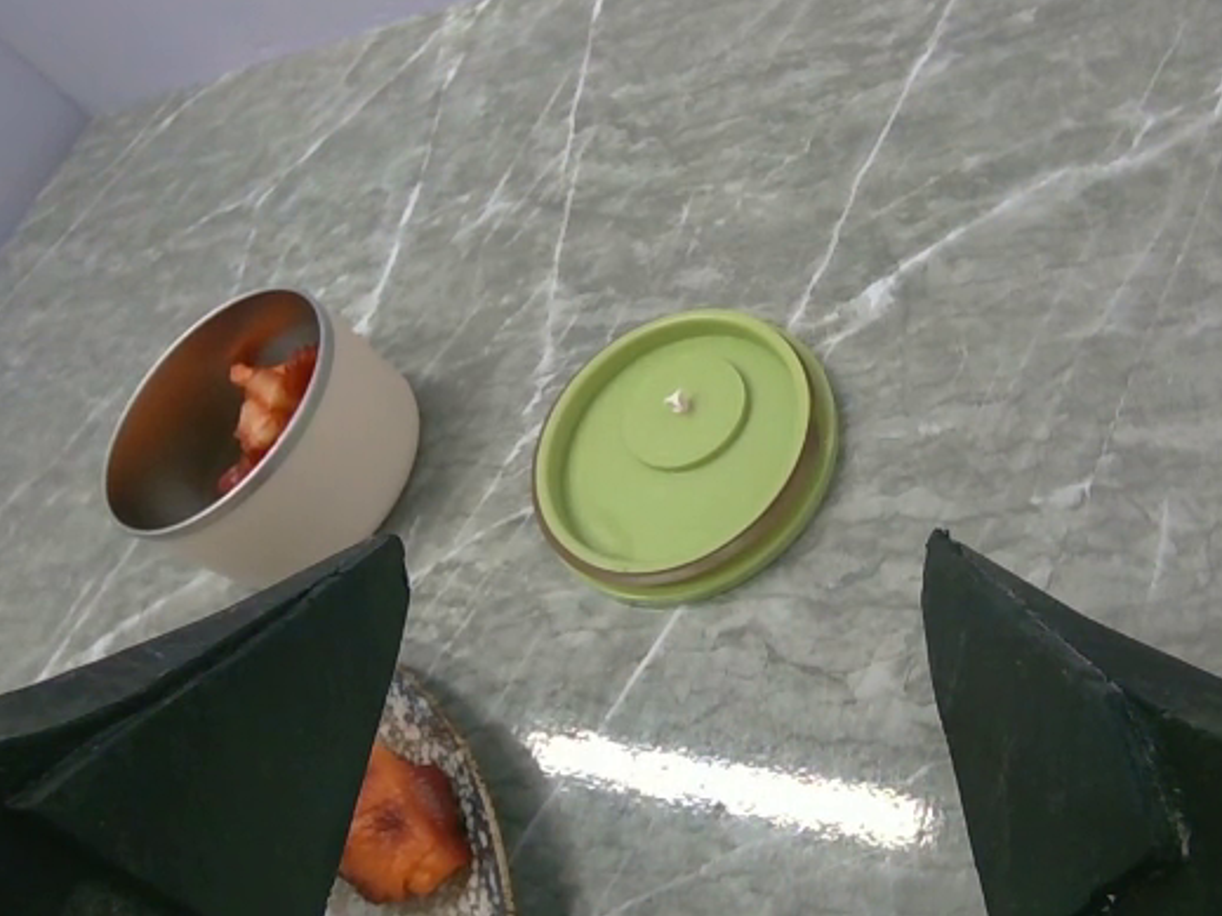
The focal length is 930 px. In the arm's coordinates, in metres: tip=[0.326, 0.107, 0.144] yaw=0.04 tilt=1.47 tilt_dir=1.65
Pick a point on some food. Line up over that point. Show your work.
Food: at (408, 844)
Spot straight below the gripper: (891, 765)
Error right in the picture ≈ -0.140 m
Error up in the picture ≈ -0.014 m
Picture right, in the arm's axes = (cos(yaw), sin(yaw)) = (cos(0.04), sin(0.04)) = (0.999, 0.040)
Picture up, in the arm's axes = (-sin(yaw), cos(yaw)) = (-0.040, 0.999)
Move = error right × picture right + error up × picture up = -0.140 × (0.999, 0.040) + (-0.014) × (-0.040, 0.999) = (-0.139, -0.020) m
Target = tip + move = (0.326, 0.107) + (-0.139, -0.020) = (0.187, 0.087) m
Length of the move = √((-0.139)² + (-0.020)²) = 0.140 m
Lined up to begin with (within 0.02 m)? 0.140 ≥ 0.02, so no
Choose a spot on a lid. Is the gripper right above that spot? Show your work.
Lid: at (669, 443)
Spot straight below the gripper: (891, 765)
Error right in the picture ≈ -0.062 m
Error up in the picture ≈ 0.113 m
Picture right, in the arm's axes = (cos(yaw), sin(yaw)) = (cos(0.04), sin(0.04)) = (0.999, 0.040)
Picture up, in the arm's axes = (-sin(yaw), cos(yaw)) = (-0.040, 0.999)
Move = error right × picture right + error up × picture up = -0.062 × (0.999, 0.040) + 0.113 × (-0.040, 0.999) = (-0.066, 0.110) m
Target = tip + move = (0.326, 0.107) + (-0.066, 0.110) = (0.260, 0.217) m
Length of the move = √((-0.066)² + 0.110²) = 0.128 m
Lined up (within 0.02 m)? 0.128 ≥ 0.02, so no
